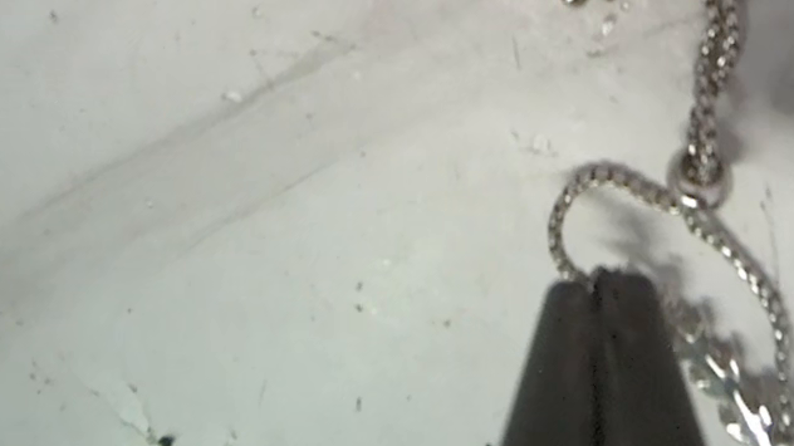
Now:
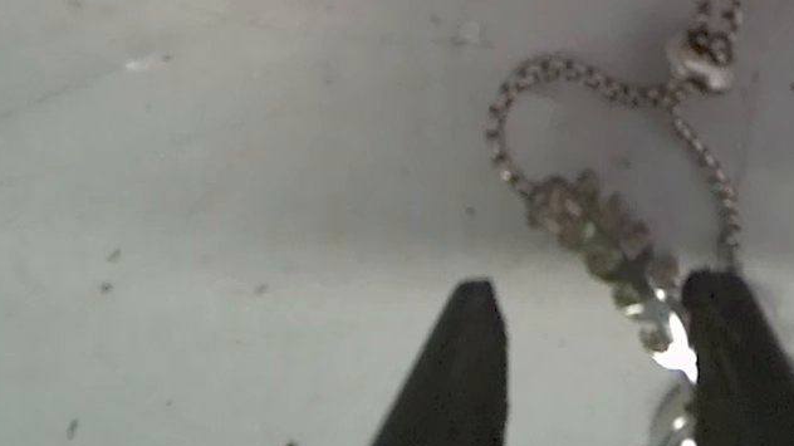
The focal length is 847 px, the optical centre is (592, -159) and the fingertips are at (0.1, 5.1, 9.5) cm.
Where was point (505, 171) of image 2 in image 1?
[558, 257]
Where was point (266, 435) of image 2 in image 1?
[472, 435]
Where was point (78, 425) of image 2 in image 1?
[362, 402]
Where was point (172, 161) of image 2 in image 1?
[379, 224]
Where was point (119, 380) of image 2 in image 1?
[378, 374]
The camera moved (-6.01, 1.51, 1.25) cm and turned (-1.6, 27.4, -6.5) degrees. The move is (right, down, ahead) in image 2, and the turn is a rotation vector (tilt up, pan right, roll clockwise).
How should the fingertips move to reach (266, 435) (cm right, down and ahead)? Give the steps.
Same point in image 1: (472, 435)
Lens distortion: small
Without the rotation = (472, 435) rotated by (1.6, -27.4, 6.5) degrees = (-91, 488)
Parallax in x = -91 − 266 = -357 px
Pixels from centre = -91 − 592 = -683 px
Depth = (focal length × move right − pixels from centre × move ahead) ÷ parallax = (847 × (-6.01) − (-683) × 1.25) ÷ (-357) = (-5090.47 − (-853.75)) ÷ (-357) = -4236.72 ÷ (-357) = 11.9 cm
Right of the camera ≈ -4.6 cm
Down from the camera ≈ 7.8 cm
Offset = (right, down, depth) − fingertips = (-4.6, 7.8, 11.9) − (0.1, 5.1, 9.5) = (-4.7, 2.7, 2.4) cm
Would the fingertips close on that exact spot? no
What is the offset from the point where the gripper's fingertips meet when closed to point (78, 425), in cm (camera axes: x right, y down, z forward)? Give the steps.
Same point in image 1: (362, 402)
Lens distortion: small
Without the rotation = (362, 402) rotated by (1.6, -27.4, 6.5) degrees = (-267, 482)
Parallax in x = -267 − 78 = -345 px
Pixels from centre = -267 − 592 = -859 px
Depth = (focal length × move right − pixels from centre × move ahead) ÷ parallax = (847 × (-6.01) − (-859) × 1.25) ÷ (-345) = (-5090.47 − (-1073.75)) ÷ (-345) = -4016.72 ÷ (-345) = 11.6 cm
Right of the camera ≈ -7.0 cm
Down from the camera ≈ 7.4 cm
Offset = (right, down, depth) − fingertips = (-7.0, 7.4, 11.6) − (0.1, 5.1, 9.5) = (-7.1, 2.3, 2.1) cm
Would the fingertips close on that exact spot? no
